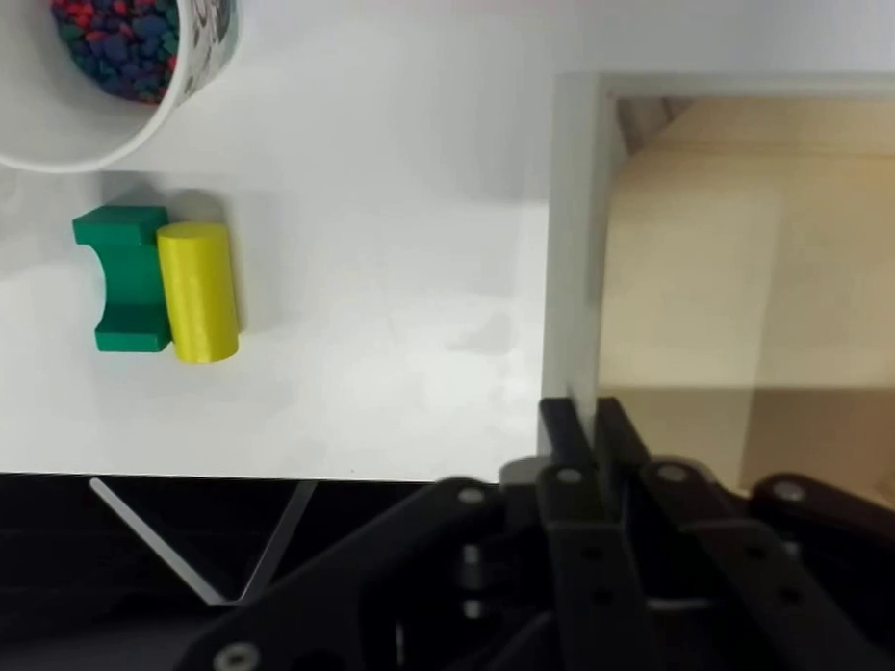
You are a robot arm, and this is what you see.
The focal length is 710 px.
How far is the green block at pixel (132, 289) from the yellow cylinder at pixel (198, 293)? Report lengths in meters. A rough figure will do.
0.04
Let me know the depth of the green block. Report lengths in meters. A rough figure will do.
0.32
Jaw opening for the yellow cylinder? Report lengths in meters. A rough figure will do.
0.03
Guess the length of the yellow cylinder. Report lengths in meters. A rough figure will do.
0.06
